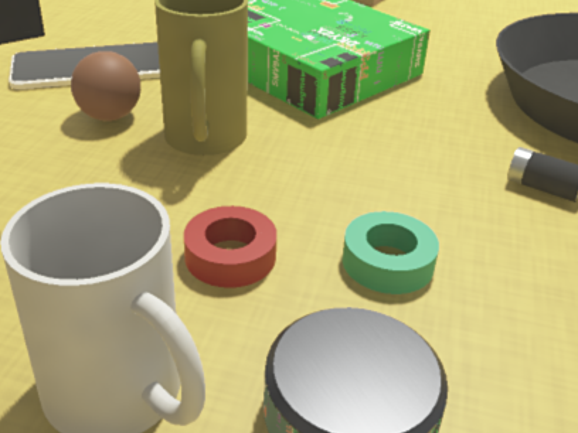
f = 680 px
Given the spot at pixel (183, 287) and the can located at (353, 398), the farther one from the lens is the spot at pixel (183, 287).
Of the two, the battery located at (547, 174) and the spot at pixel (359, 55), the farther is the spot at pixel (359, 55).
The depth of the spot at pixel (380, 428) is 0.29 m.
